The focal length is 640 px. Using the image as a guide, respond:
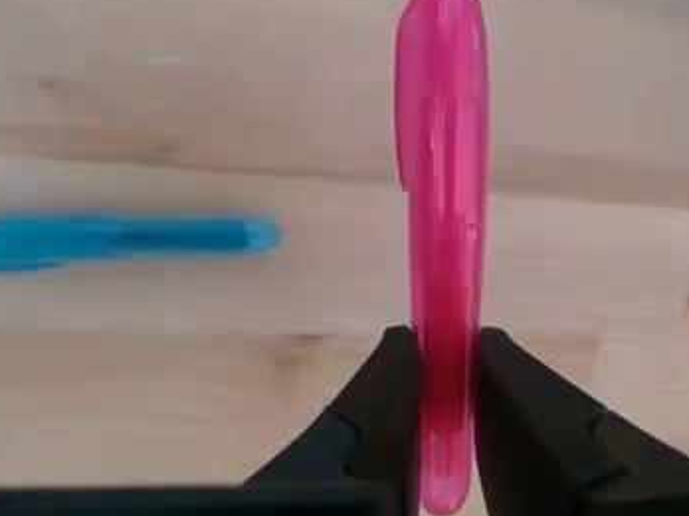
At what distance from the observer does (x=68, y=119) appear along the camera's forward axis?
16.3 cm

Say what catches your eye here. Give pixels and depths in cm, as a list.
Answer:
- blue marker [78, 242]: 16.5 cm
- pink marker [442, 188]: 9.6 cm

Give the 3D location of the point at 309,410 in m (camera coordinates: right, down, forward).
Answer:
(-0.010, 0.046, 0.197)

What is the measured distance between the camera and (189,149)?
17.1 centimetres

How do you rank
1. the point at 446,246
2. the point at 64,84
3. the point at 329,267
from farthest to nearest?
the point at 329,267, the point at 64,84, the point at 446,246

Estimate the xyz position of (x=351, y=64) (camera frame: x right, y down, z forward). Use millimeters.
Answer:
(2, -53, 176)

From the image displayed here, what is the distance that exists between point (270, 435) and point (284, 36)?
0.116 m

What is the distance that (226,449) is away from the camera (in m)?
0.194

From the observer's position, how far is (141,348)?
181 millimetres

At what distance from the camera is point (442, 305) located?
0.097 metres

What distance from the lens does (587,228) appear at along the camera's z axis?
206 mm

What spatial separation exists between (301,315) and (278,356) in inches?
0.56

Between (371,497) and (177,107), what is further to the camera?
(177,107)

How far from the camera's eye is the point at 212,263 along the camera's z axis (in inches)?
7.08

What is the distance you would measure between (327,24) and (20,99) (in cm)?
7.9

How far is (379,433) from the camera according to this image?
0.225 feet

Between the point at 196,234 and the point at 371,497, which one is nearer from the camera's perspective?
the point at 371,497

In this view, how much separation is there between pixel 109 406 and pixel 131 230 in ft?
0.169
